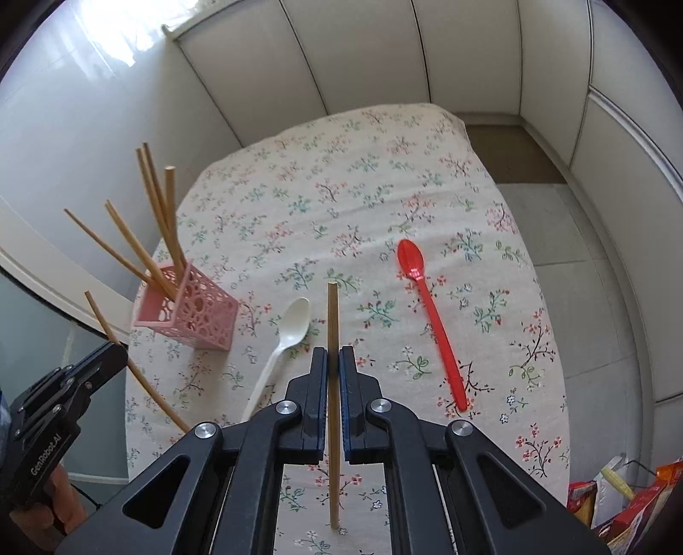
Which one is closer up, the red spoon near 438,324 or the table near 342,192?
(1) the table
(2) the red spoon
2
Which one is closer up, the white spoon near 284,342 or the pink lattice basket near 188,312?
(1) the white spoon
(2) the pink lattice basket
2
Which one is closer up, point 324,292 or point 525,208?
(1) point 324,292
(2) point 525,208
1
Which one is closer up, point 553,262 or point 139,368?
(1) point 553,262
(2) point 139,368
2
